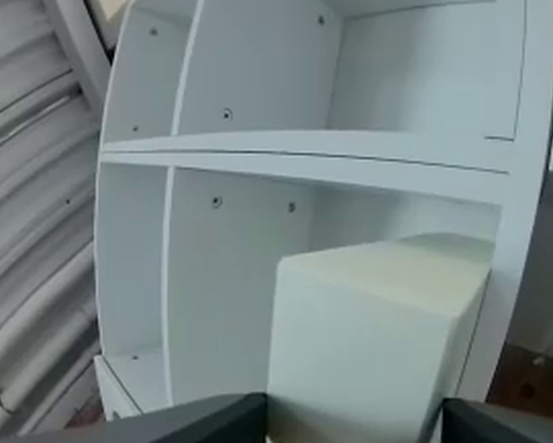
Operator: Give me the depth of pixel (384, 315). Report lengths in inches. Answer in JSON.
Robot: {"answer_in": 2.9}
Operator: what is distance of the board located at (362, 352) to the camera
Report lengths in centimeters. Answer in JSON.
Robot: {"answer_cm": 7.6}
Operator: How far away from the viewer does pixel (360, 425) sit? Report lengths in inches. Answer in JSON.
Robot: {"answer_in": 3.0}
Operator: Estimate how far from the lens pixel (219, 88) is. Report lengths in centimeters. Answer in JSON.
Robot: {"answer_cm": 33.1}
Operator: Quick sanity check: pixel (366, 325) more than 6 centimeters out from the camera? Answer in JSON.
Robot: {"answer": true}
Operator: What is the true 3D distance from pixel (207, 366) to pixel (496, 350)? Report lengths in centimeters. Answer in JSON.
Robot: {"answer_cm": 35.9}
